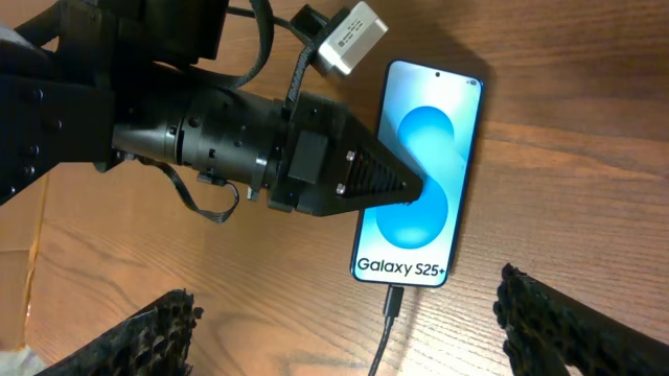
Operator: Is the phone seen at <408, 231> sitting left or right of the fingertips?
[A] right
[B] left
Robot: A
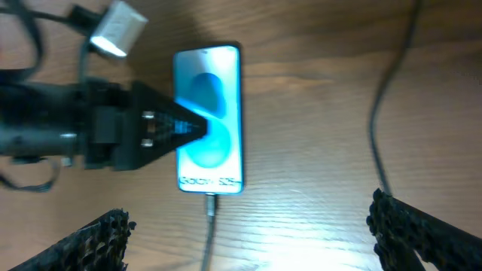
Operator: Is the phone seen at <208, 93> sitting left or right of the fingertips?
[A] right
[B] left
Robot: B
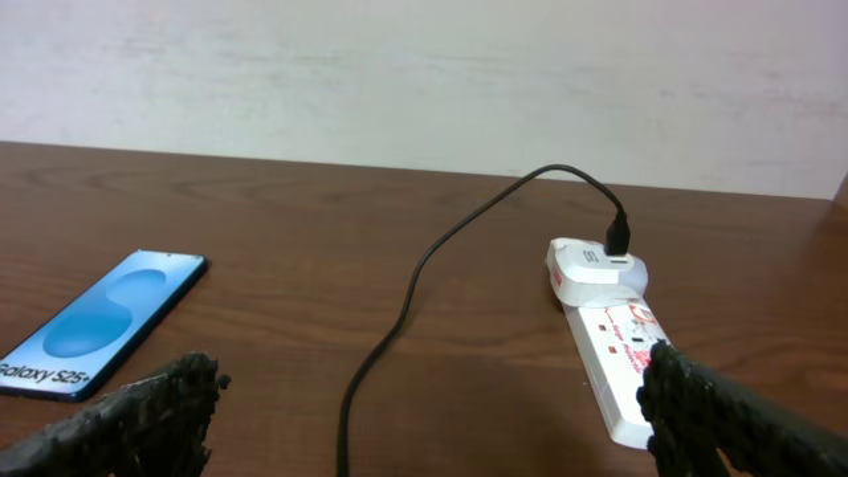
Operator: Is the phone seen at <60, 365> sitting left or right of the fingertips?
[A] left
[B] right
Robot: A
